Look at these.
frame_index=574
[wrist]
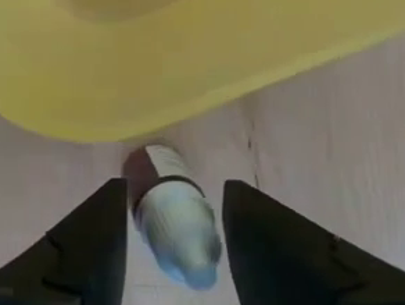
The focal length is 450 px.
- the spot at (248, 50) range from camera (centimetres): 7.0
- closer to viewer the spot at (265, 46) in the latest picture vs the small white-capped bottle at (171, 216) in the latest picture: spot at (265, 46) in the latest picture
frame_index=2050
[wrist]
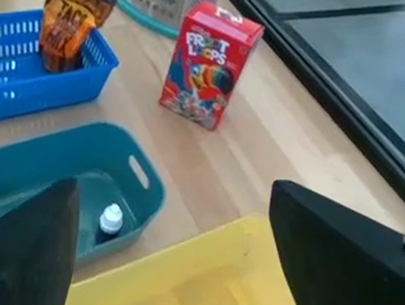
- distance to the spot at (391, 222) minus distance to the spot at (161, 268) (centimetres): 16.4
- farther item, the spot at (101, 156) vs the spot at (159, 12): spot at (159, 12)
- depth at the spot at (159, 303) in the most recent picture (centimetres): 36.6
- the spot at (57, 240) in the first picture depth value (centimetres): 7.2
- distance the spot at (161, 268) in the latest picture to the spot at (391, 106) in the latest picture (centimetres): 207.5
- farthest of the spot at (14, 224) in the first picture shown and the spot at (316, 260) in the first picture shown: spot at (14, 224) in the first picture shown
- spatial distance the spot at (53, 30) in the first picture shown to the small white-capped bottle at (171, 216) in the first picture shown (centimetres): 5.6
